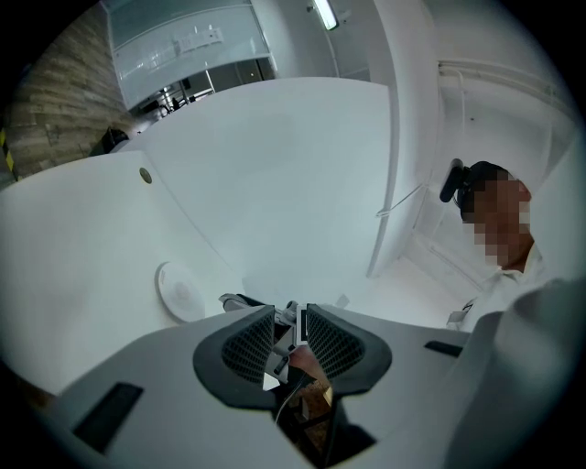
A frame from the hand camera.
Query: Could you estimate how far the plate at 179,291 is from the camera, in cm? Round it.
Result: It's roughly 28 centimetres from the lens.
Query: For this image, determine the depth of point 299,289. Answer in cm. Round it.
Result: Close to 126 centimetres.
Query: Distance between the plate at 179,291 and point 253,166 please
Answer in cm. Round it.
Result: Approximately 53 centimetres.
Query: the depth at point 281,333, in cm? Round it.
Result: Around 20 centimetres.
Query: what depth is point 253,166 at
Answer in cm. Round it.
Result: I'd estimate 55 centimetres.
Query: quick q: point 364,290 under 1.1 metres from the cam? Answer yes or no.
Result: no
